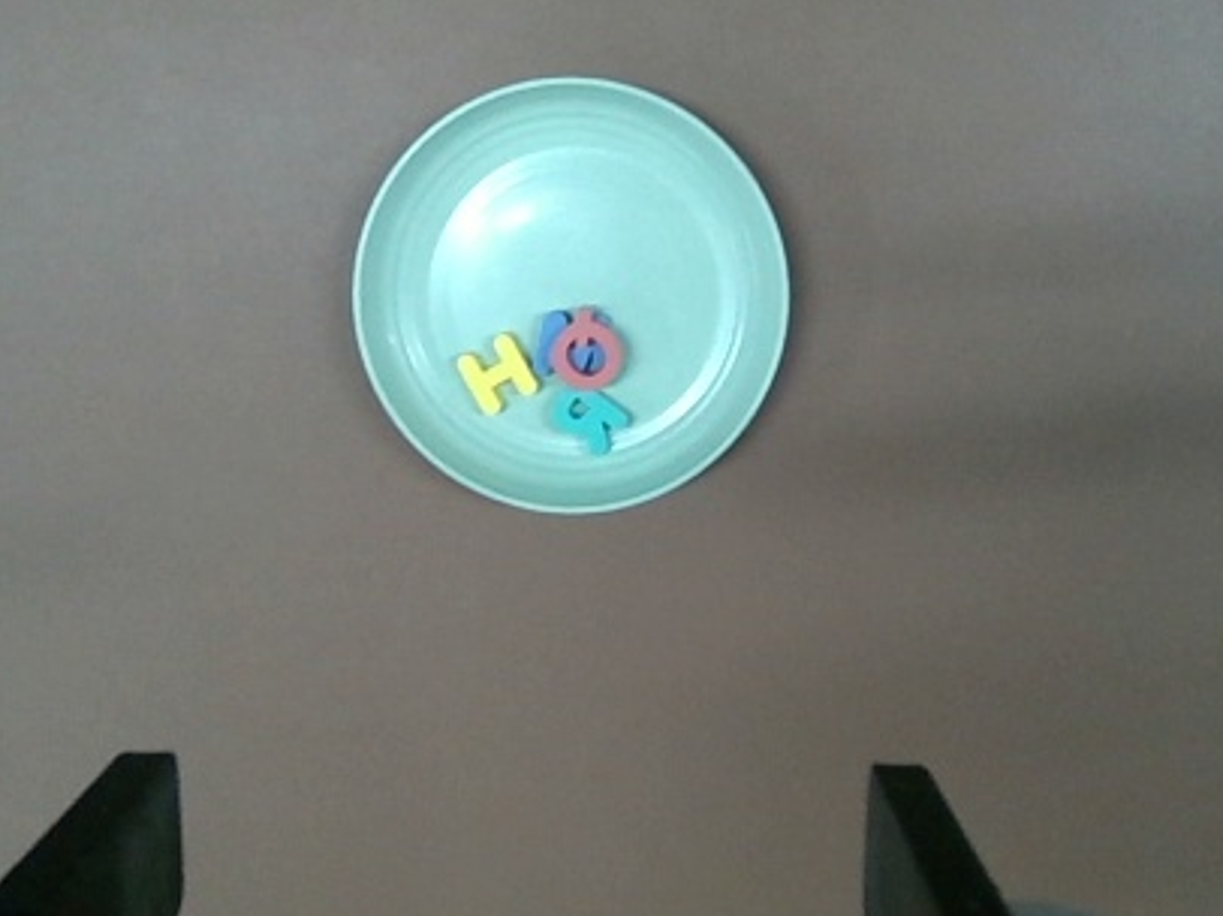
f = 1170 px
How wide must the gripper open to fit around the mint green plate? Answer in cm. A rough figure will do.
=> It's about 20 centimetres across.
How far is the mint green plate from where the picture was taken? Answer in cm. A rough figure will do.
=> Approximately 55 centimetres.
